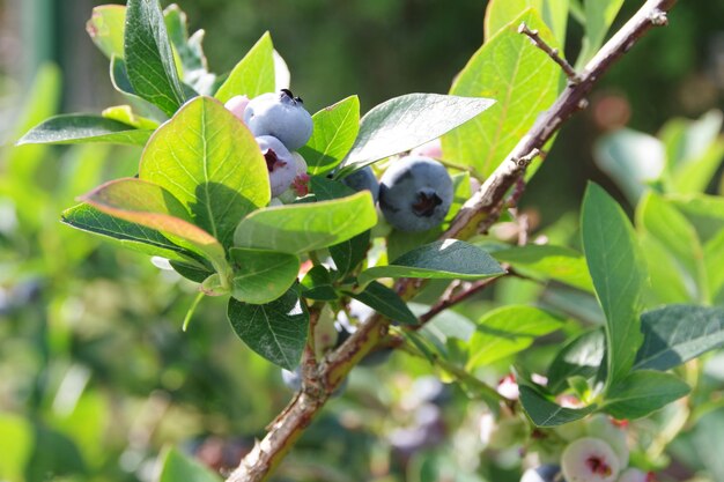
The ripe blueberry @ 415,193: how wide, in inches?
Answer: Looks like 0.6 in.
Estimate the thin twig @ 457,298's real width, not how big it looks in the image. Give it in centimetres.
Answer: Close to 0.2 cm.
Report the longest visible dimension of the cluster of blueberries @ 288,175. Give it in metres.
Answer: 0.046 m.
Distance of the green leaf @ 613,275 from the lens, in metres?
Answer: Looks like 0.280 m.
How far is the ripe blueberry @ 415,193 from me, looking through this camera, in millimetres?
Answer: Maybe 258 mm.
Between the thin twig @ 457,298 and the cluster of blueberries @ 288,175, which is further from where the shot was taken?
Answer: It would be the thin twig.
